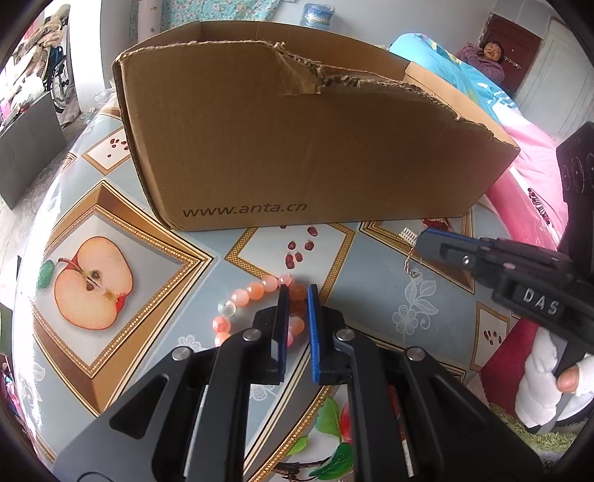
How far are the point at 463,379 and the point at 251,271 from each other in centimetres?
18.6

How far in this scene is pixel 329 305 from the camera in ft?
0.443

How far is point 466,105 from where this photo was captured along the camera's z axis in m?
0.180

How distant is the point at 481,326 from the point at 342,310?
5.76 inches

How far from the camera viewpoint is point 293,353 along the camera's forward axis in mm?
115

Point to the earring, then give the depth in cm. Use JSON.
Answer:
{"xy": [408, 234], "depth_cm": 18.5}

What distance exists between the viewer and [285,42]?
8.08 inches

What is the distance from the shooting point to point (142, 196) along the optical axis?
0.146 m

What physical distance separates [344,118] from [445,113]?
0.199 ft

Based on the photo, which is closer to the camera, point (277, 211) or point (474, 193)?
point (277, 211)

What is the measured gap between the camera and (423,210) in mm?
186

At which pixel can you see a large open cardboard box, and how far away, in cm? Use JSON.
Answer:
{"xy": [297, 148], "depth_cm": 10.3}

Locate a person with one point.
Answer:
(490,56)

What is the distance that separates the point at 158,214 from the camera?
4.73 inches

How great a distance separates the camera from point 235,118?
0.081 meters

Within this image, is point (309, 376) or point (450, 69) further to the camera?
point (450, 69)

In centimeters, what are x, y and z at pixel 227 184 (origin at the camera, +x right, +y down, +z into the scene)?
(-3.7, -2.7, 11.3)

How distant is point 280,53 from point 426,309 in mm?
180

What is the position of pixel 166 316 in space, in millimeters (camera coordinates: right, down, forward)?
(-75, 46, 108)

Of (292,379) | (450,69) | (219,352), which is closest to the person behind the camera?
(219,352)

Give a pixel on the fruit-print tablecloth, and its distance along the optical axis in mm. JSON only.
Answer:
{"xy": [371, 297], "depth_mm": 144}
